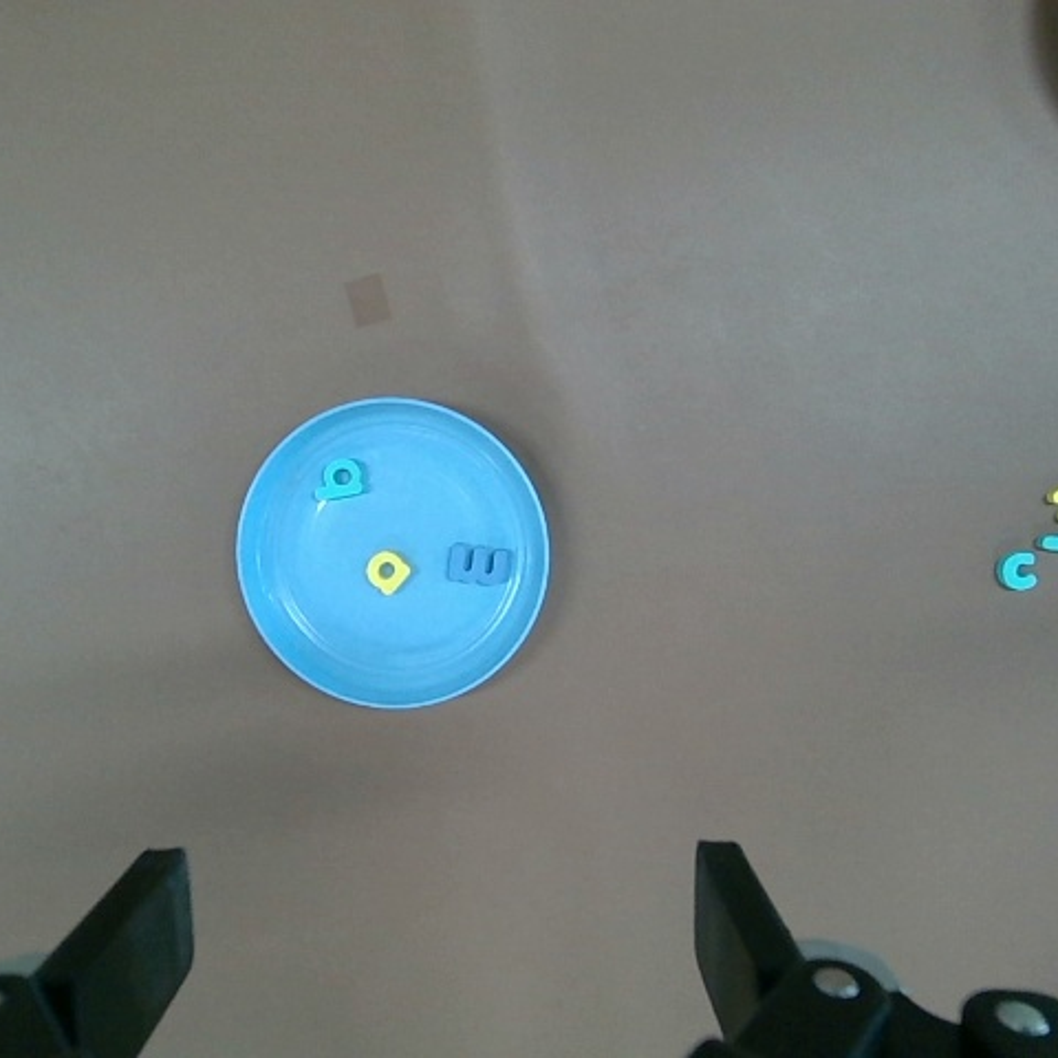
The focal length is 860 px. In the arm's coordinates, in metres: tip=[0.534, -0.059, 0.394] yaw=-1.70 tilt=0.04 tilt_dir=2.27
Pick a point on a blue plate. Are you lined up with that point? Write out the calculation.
Blue plate: at (393, 527)
Going straight down, the gripper lands at: (500, 564)
Offset right in the image: about -0.069 m
Offset up in the image: about 0.024 m
Image right, in the arm's axes = (cos(yaw), sin(yaw)) = (cos(-1.70), sin(-1.70)) = (-0.129, -0.992)
Image up, in the arm's axes = (-sin(yaw), cos(yaw)) = (0.992, -0.129)
Move = offset right * image right + offset up * image up = -0.069 * (-0.129, -0.992) + 0.024 * (0.992, -0.129) = (0.033, 0.065) m
Target = tip + move = (0.534, -0.059) + (0.033, 0.065) = (0.567, 0.006) m
Length of the move = sqrt(0.033^2 + 0.065^2) = 0.073 m
Lined up (within 0.02 m)? 0.073 >= 0.02, so no
